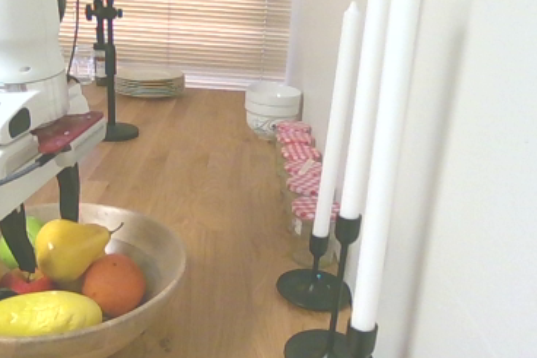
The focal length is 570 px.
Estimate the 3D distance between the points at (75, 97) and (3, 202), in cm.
15.8
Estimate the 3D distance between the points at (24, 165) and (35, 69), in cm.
10.2
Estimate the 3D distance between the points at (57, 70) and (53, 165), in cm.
11.6
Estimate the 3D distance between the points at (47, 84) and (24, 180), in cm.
10.4
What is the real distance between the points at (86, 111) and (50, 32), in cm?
14.9
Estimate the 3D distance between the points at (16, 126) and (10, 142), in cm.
1.7
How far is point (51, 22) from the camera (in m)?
0.554
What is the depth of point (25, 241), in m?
0.620
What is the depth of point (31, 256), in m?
0.634
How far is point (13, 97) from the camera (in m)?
0.556
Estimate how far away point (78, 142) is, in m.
0.679
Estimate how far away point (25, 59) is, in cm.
54.8
